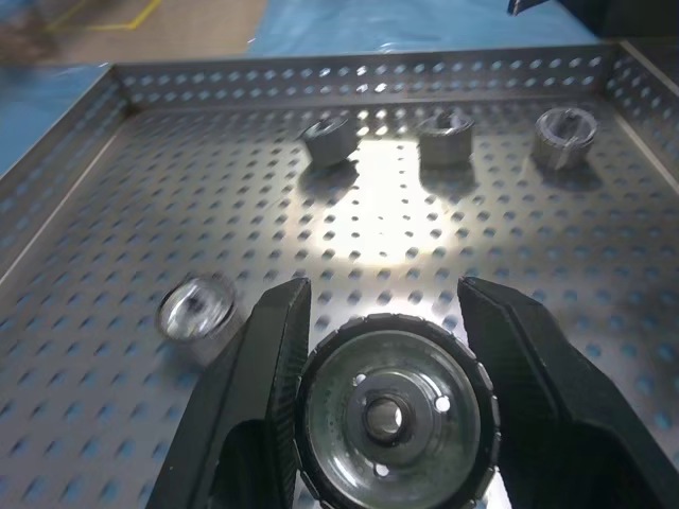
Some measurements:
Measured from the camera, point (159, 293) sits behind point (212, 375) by 15.7cm.
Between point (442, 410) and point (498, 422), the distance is 1.0cm.
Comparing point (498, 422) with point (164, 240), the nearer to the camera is point (498, 422).
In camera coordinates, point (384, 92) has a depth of 34.5cm.
